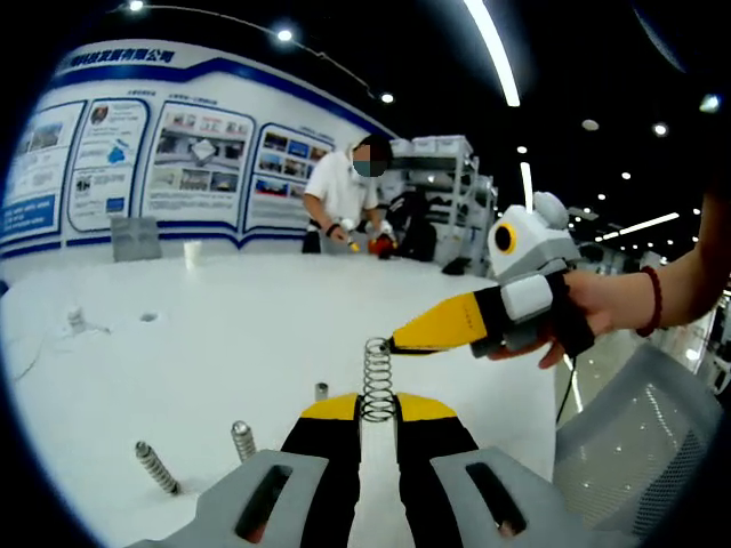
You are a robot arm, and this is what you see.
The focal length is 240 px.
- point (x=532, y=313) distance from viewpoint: 11.6 cm
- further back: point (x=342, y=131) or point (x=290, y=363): Point (x=342, y=131)
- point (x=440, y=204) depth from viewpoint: 222.7 cm
